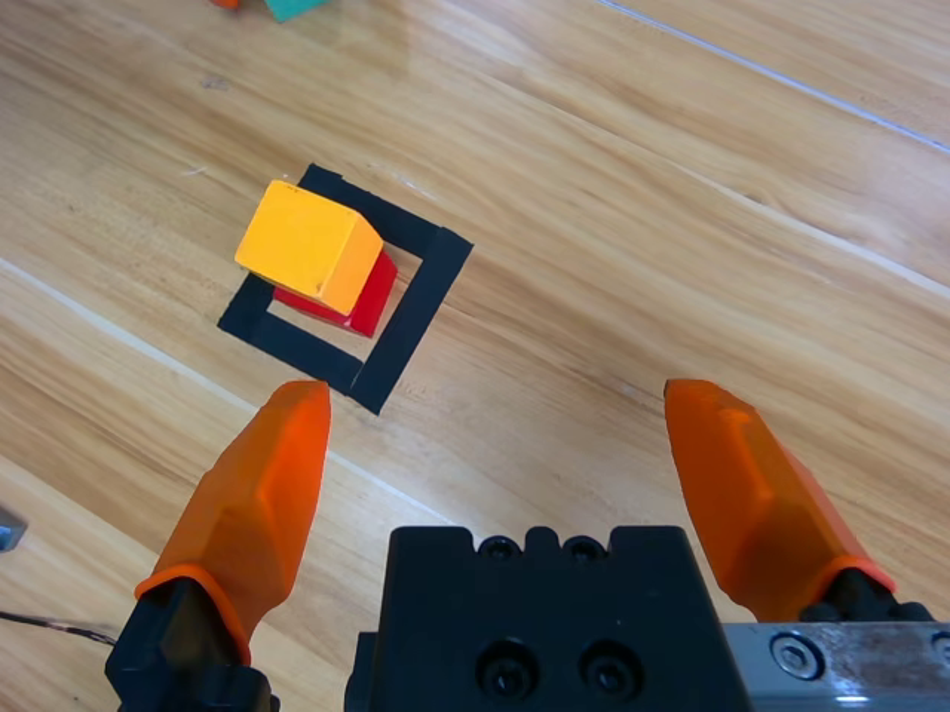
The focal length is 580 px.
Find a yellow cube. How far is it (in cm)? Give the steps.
Pixel: (308, 244)
Edge pixels: (254, 218), (369, 273)
Apparent size = sqrt((369 - 254)^2 + (273 - 218)^2) = 127 px
Physical size ≈ 5.2 cm
Distance = focal length * physical size / apparent size = 580 * 5.2 / 127 = 23.7 cm
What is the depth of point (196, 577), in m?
0.085
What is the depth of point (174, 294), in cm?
31.7
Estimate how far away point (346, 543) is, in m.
0.294
